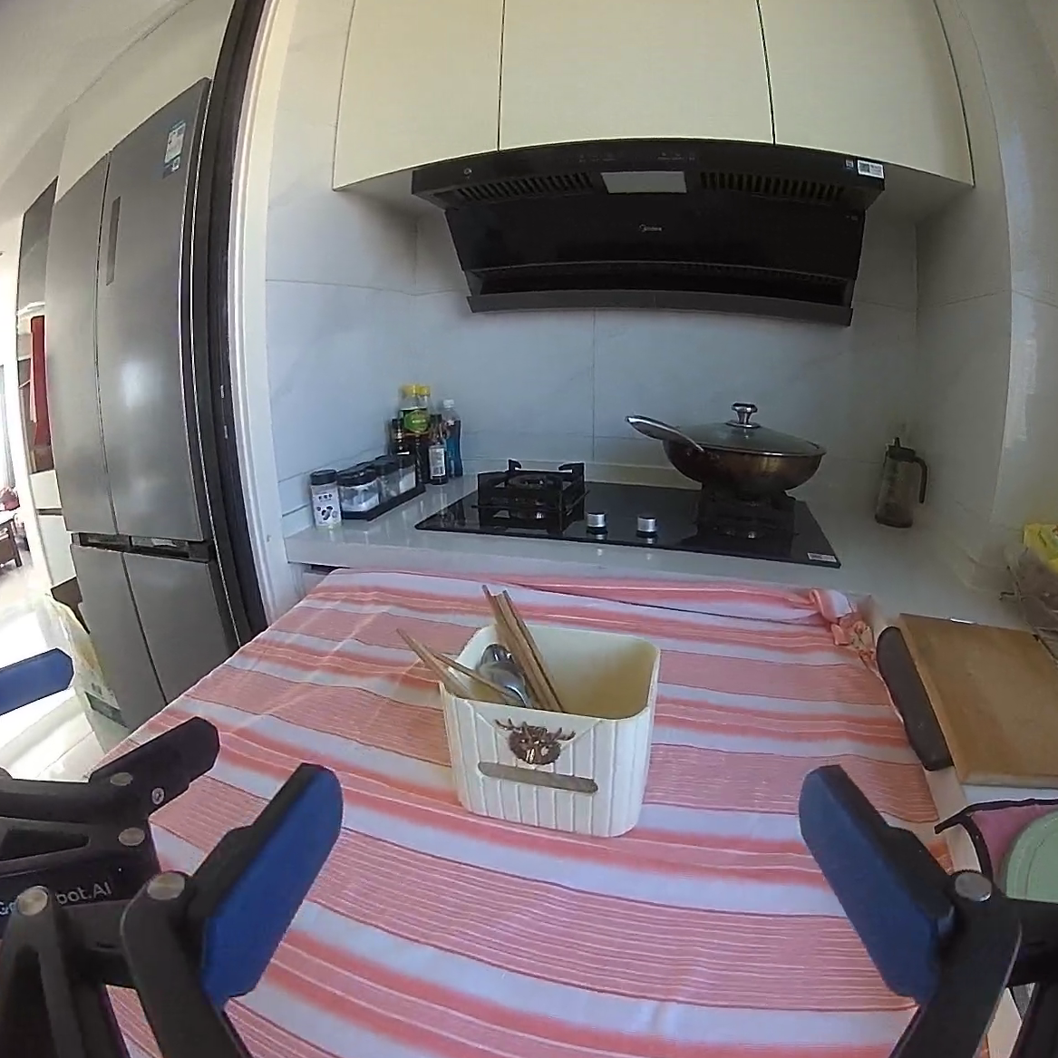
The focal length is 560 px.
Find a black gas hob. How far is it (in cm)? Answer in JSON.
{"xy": [529, 504], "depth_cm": 107.8}
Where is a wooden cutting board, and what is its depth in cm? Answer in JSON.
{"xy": [1013, 721], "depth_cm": 40.5}
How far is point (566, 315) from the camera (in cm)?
122.1
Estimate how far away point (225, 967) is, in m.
0.06
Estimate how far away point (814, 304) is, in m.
0.98
